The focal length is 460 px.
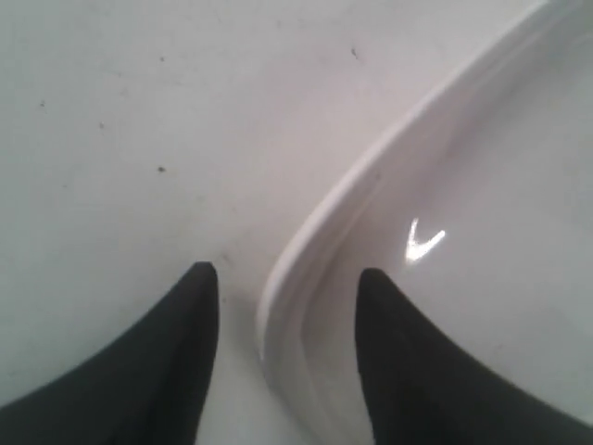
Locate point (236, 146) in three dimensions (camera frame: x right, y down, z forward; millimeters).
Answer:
(-16, -14, 120)

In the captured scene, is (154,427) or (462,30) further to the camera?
(462,30)

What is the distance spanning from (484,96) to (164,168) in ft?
0.315

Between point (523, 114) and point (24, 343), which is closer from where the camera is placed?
point (24, 343)

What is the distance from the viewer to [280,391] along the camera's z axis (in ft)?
0.464

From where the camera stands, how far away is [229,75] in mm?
116

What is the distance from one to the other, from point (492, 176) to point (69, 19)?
126 mm

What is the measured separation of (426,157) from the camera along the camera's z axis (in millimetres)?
138

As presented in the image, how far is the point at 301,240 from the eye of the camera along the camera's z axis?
0.132 m

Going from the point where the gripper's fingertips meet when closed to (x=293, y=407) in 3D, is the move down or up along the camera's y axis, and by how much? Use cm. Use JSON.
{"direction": "down", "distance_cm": 3.3}

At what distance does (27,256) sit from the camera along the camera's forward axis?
0.362ft

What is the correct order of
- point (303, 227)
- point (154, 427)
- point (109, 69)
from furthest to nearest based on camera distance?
point (303, 227) > point (109, 69) > point (154, 427)

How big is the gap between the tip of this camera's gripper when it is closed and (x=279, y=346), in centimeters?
2.2

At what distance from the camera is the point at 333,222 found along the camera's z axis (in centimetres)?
13.4

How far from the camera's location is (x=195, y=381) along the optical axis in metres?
0.075

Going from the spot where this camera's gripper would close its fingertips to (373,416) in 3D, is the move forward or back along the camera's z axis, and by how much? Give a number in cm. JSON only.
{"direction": "back", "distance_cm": 2.4}

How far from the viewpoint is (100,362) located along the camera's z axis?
3.05 inches

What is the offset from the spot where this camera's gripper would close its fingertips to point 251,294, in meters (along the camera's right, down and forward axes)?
(-0.012, -0.005, 0.011)

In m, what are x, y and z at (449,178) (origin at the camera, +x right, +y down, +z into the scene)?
(0.048, -0.007, 0.143)

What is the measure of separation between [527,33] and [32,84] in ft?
0.444

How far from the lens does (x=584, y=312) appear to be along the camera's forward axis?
17.9cm

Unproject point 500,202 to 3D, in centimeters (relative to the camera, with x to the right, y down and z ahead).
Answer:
(6.8, 0.0, 15.2)

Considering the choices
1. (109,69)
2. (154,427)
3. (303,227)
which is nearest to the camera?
(154,427)

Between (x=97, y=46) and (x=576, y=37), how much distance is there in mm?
138

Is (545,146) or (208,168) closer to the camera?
(208,168)

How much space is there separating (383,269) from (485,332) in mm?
53

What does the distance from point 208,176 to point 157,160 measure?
13mm
